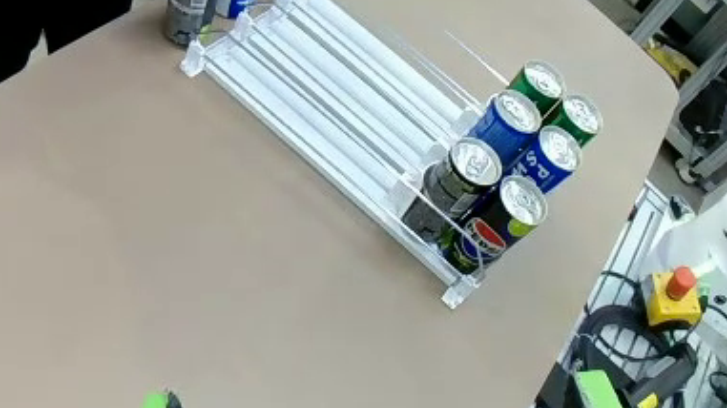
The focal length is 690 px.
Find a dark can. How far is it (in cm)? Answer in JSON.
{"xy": [464, 176], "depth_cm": 60.1}
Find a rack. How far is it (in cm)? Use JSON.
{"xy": [363, 105], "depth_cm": 76.8}
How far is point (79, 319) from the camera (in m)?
0.541
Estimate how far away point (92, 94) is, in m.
0.656
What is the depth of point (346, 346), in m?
0.614
